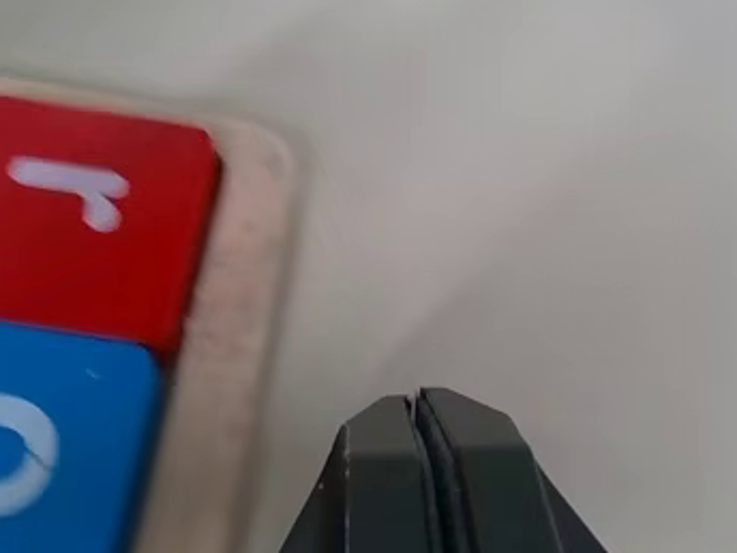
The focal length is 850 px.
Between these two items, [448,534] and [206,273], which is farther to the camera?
[206,273]

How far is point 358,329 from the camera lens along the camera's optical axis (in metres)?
0.110

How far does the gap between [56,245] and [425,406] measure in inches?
1.90

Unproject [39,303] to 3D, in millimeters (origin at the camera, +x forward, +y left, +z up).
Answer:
(96, 37, -3)

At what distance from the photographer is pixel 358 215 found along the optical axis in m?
0.118

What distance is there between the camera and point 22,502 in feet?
0.276

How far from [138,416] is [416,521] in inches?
1.44

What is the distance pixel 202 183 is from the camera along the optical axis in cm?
10.6

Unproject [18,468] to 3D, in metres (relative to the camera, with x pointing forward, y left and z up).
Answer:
(0.086, 0.036, -0.020)

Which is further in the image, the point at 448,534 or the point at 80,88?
the point at 80,88

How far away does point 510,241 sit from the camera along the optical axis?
0.387ft

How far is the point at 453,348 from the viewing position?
110 mm

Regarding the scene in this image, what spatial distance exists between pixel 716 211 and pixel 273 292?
0.216 ft

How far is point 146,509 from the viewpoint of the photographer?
9.0cm

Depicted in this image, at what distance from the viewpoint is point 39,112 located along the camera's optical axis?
110 millimetres

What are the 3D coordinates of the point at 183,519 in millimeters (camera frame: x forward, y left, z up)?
(90, 20, -27)

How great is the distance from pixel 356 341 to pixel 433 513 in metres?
0.042

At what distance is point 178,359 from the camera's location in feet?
0.325

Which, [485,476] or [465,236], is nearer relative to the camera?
[485,476]

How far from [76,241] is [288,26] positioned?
5.1 centimetres
